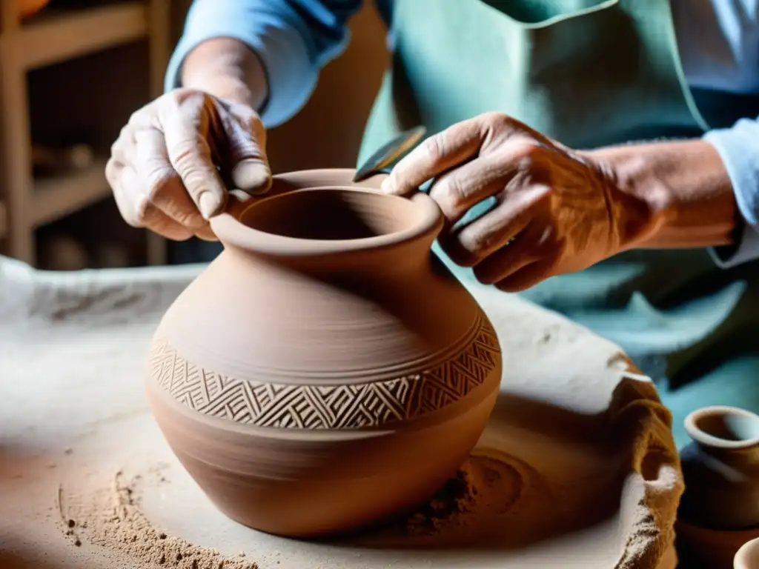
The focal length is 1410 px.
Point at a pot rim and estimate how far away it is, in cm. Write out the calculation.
Location: (310, 248)
Edges: (213, 227), (440, 214)
Apparent size = √((440 - 213)² + (227 - 214)²) = 227 px
Real size ≈ 13.6 cm
Distance = focal length × real size / apparent size = 1410 × 13.6 / 227 = 84.5 cm
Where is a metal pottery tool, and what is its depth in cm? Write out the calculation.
Location: (389, 153)
Edges: (353, 181), (423, 127)
Apparent size = √((423 - 353)² + (181 - 127)²) = 88 px
Real size ≈ 6.0 cm
Distance = focal length × real size / apparent size = 1410 × 6.0 / 88 = 96.1 cm
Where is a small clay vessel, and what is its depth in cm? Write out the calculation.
Location: (323, 360)
Edges: (269, 530), (381, 178)
Apparent size = √((381 - 269)² + (530 - 178)²) = 369 px
Real size ≈ 22.1 cm
Distance = focal length × real size / apparent size = 1410 × 22.1 / 369 = 84.4 cm
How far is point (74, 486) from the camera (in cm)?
92.1
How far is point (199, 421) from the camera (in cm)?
83.8
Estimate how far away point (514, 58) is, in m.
1.153
